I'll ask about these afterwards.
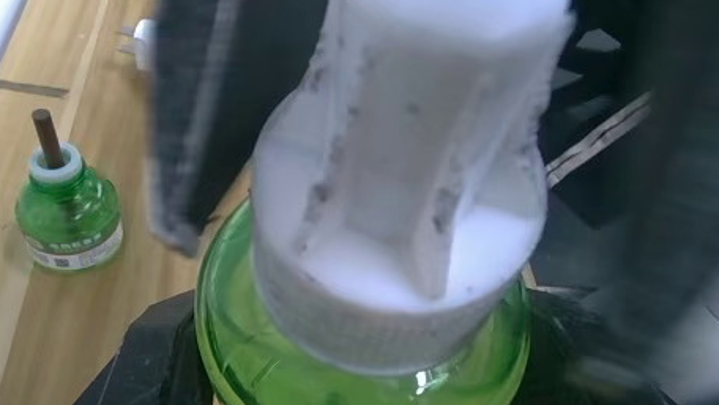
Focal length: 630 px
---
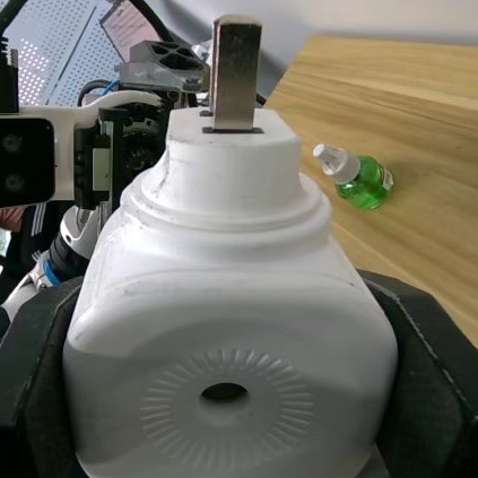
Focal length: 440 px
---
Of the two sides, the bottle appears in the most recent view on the right.
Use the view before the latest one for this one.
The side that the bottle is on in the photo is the left.
